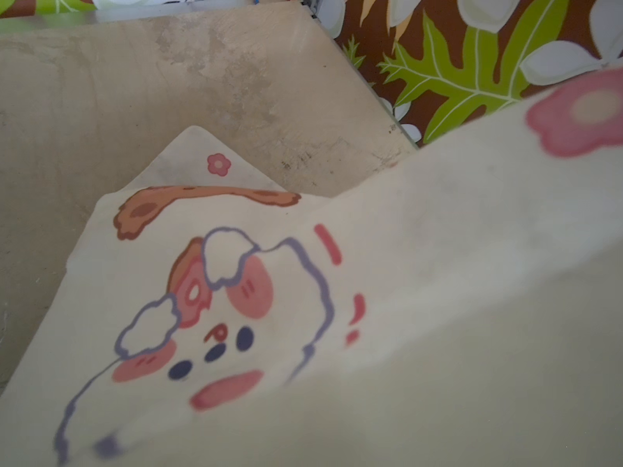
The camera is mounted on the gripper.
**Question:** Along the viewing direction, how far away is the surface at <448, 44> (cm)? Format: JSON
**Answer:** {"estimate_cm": 37.2}

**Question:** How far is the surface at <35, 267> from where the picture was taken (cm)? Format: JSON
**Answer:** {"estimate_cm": 18.0}

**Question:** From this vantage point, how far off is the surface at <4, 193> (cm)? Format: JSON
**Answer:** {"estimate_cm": 18.7}

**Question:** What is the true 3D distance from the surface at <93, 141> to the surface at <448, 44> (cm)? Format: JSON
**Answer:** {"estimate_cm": 44.8}

